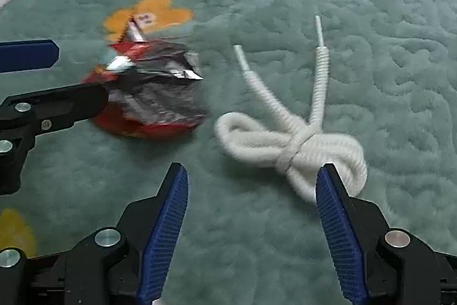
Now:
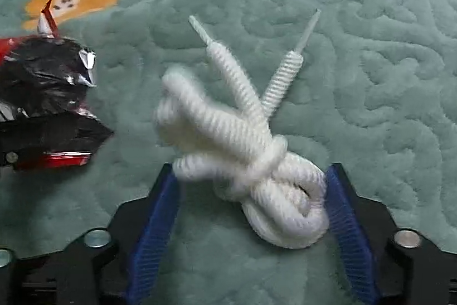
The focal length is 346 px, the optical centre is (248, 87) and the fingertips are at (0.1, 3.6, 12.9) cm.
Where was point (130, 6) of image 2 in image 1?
[208, 21]
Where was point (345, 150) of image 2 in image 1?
[382, 112]
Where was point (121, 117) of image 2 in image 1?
[212, 104]
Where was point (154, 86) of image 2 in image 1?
[238, 80]
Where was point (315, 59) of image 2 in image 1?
[356, 52]
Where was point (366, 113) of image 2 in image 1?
[396, 86]
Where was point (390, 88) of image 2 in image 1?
[411, 69]
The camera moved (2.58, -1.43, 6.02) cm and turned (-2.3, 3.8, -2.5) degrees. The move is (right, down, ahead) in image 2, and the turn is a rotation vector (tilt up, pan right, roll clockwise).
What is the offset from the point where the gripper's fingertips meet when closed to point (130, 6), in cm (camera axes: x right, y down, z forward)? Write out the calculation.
Match in image 1: (208, 21)
Lens distortion: too large to triangulate
Depth by eye ≈ 20.3 cm
Right of the camera ≈ -7.4 cm
Down from the camera ≈ -5.0 cm
From the fingertips = (right, down, depth) - fingertips = (-7.4, -5.0, 20.3) - (0.1, 3.6, 12.9) = (-7.5, -8.6, 7.4) cm
If I closed now, would that point be between the fingertips? no
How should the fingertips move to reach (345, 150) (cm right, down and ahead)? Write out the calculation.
Match in image 1: (382, 112)
Lens distortion: small
Without the rotation = (382, 112) rotated by (2.3, -3.8, 2.5) degrees = (355, 103)
Shift in y = 103 - 150 = -47 px
Pixels from centre = 103 - 87 = 16 px
Depth = (focal length × move down - pixels from centre × move ahead) / shift = (346 × (-1.43) - 16 × 6.02) / (-47) = (-494.78 - 96.32) / (-47) = -591.1 / (-47) = 12.6 cm
Right of the camera ≈ 3.7 cm
Down from the camera ≈ 2.4 cm
From the fingertips = (right, down, depth) - fingertips = (3.7, 2.4, 12.6) - (0.1, 3.6, 12.9) = (3.6, -1.2, -0.3) cm
If I closed now, would that point be between the fingertips? maybe
